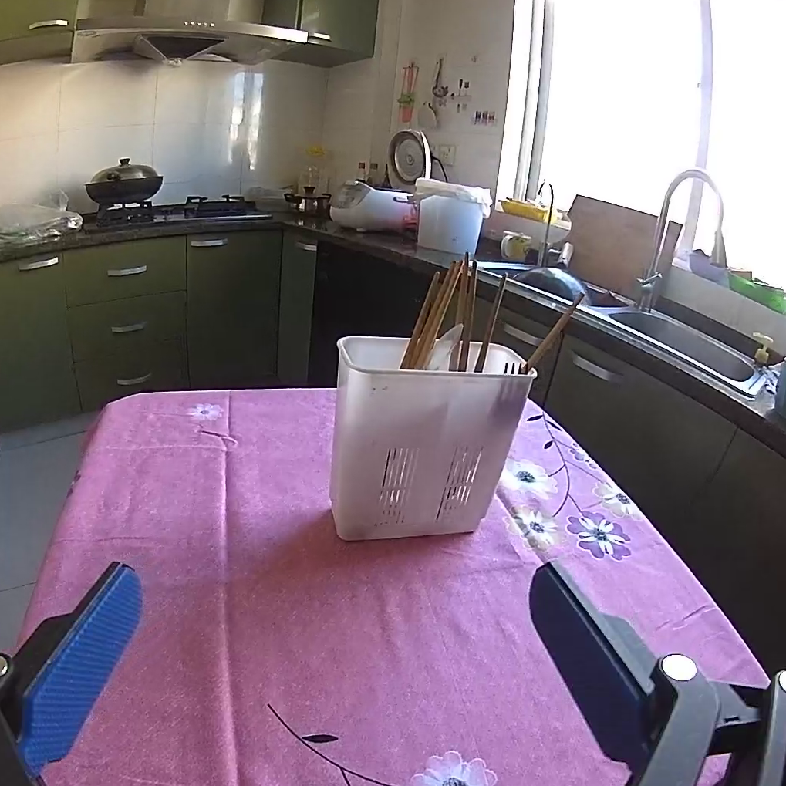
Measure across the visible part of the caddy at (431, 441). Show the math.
Actual size ≈ 21.9 cm
Opposite edges: (426, 536), (441, 272)
Size in pixels = √((441 − 426)² + (536 − 272)²) = 264 px
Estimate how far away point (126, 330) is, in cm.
166.3
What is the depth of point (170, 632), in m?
0.30
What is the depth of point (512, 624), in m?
0.32
